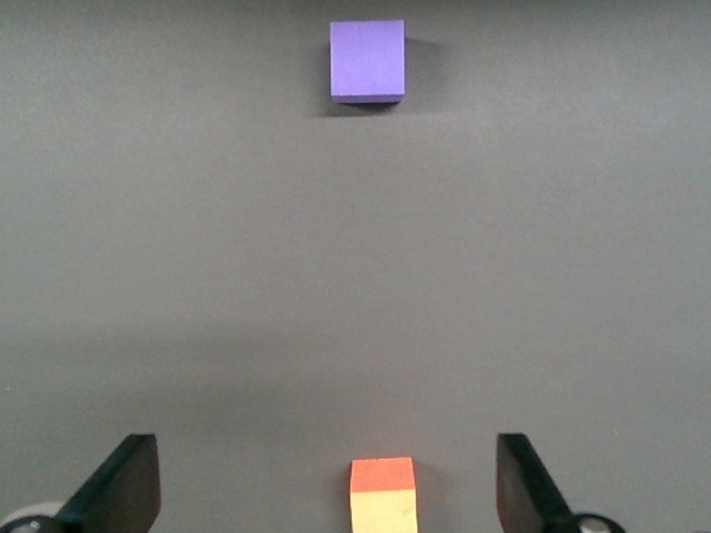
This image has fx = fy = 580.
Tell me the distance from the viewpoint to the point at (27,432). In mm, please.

597 millimeters

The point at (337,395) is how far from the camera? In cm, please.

57.9 centimeters

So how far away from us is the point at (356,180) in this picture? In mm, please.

543 millimeters

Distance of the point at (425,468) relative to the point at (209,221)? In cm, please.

32.8 centimeters

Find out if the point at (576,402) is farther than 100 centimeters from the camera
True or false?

false

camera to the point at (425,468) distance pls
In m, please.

0.589 meters

